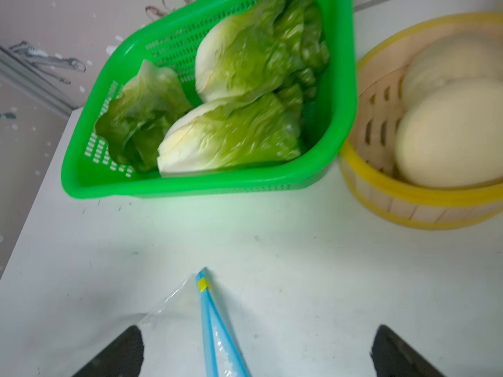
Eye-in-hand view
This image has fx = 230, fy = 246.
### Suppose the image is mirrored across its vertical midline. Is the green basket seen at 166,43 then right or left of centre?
right

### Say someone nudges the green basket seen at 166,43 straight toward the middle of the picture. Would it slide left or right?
right

